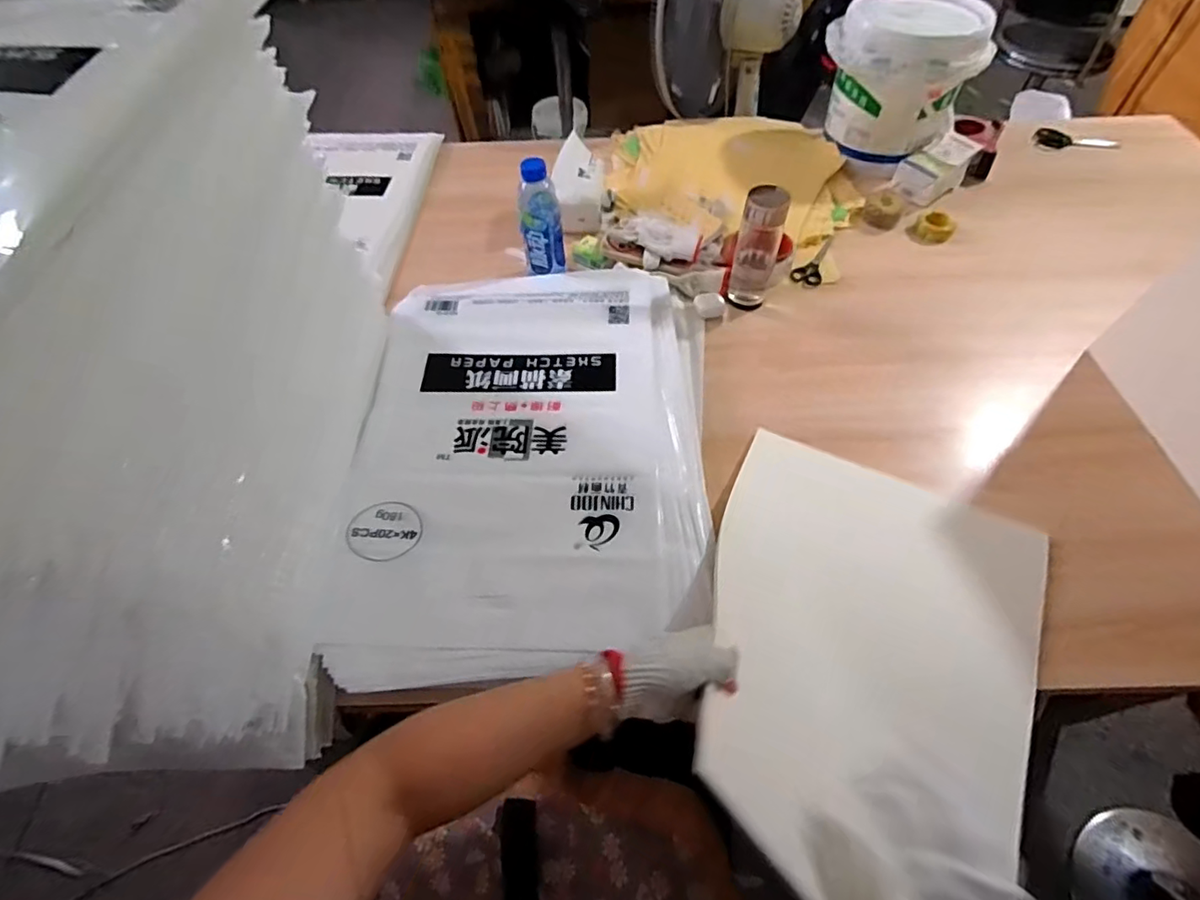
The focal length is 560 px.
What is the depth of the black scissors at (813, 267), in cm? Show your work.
Edges: (789, 278), (833, 237)
Actual size across the view: about 11.0 cm
Size in pixels = sqrt((833 - 789)^2 + (278 - 237)^2) = 60 px
Depth = focal length * actual size / size in pixels = 560 * 11.0 / 60 = 102.7 cm
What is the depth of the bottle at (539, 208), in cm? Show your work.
Edges: (529, 156), (549, 274)
Actual size across the view: about 19.5 cm
Size in pixels = sqrt((549 - 529)^2 + (274 - 156)^2) = 120 px
Depth = focal length * actual size / size in pixels = 560 * 19.5 / 120 = 91.0 cm
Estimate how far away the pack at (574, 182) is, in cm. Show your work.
Edges: (573, 130), (577, 234)
Actual size across the view: about 19.3 cm
Size in pixels = sqrt((577 - 573)^2 + (234 - 130)^2) = 104 px
Depth = focal length * actual size / size in pixels = 560 * 19.3 / 104 = 103.9 cm
